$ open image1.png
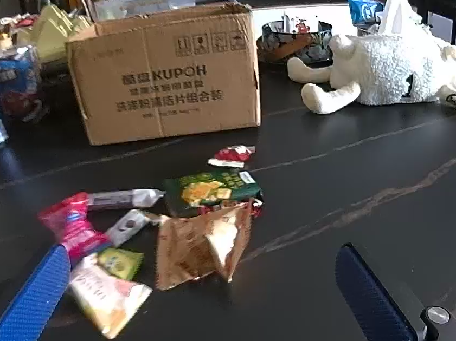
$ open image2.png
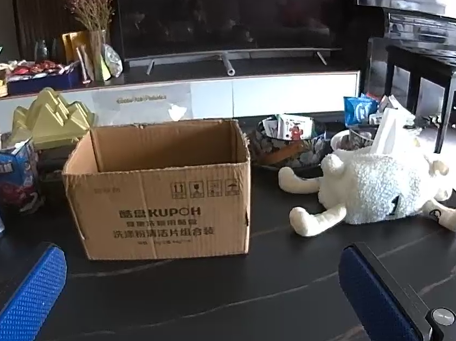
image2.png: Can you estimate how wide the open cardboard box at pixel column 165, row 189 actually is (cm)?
23.3

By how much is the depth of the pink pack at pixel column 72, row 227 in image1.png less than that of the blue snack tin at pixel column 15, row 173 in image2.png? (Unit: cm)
23.9

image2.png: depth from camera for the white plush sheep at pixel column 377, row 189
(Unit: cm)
45.6

